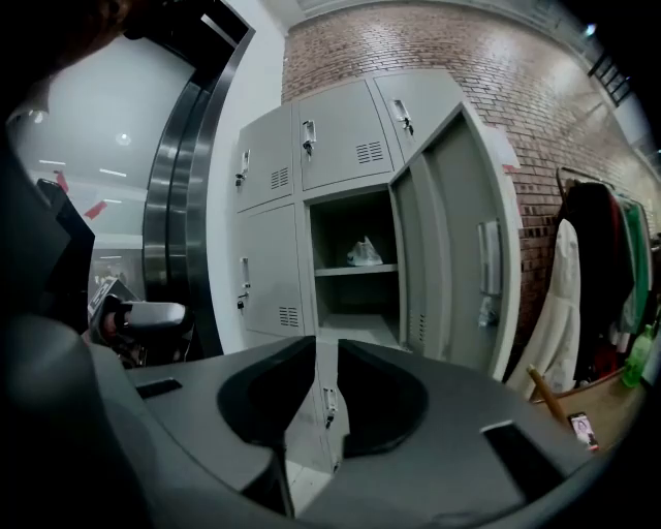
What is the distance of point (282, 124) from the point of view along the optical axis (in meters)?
0.467

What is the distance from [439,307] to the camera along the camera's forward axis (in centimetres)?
22.6

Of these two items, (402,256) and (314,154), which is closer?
(402,256)

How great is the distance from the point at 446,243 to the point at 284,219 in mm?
426

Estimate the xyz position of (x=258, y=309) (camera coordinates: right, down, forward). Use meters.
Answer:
(-0.250, 0.169, 0.514)

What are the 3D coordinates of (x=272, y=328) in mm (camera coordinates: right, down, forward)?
(-196, 228, 496)

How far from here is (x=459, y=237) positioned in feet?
0.623

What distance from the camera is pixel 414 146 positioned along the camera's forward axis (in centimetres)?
32.8

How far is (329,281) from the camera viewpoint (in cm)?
68.5

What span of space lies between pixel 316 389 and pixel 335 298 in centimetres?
40.5

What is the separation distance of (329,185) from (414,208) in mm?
238

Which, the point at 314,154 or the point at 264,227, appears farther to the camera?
the point at 264,227

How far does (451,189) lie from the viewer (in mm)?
188

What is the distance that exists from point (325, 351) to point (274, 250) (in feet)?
1.159

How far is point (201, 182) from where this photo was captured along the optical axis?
430 mm

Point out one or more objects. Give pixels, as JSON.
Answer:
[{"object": "brick wall", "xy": [536, 113]}]

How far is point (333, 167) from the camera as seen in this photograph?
1.338 ft

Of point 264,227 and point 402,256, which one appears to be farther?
point 264,227
